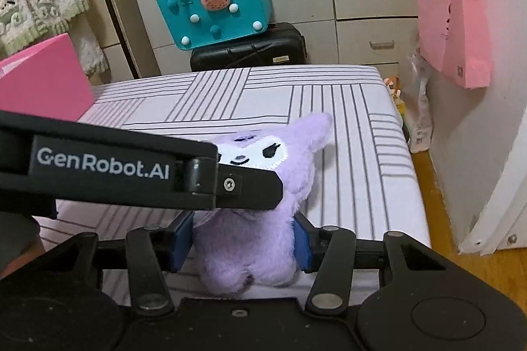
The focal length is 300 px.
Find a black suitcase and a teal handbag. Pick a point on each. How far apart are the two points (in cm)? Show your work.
Black suitcase: at (281, 43), depth ≈ 79.3 cm
Teal handbag: at (215, 8), depth ≈ 73.9 cm
Offset across the image ≈ 20.4 cm
Depth offset = 79.3 - 73.9 = 5.4 cm
Distance = √(offset across the image² + depth offset²) = √(20.4² + 5.4²) = 21.1 cm
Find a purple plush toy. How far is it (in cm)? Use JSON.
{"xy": [237, 244], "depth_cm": 12.8}
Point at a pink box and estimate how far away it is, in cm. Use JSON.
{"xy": [43, 79], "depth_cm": 28.1}
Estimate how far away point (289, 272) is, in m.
0.126
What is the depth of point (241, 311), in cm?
6.0
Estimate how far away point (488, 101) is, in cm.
51.1
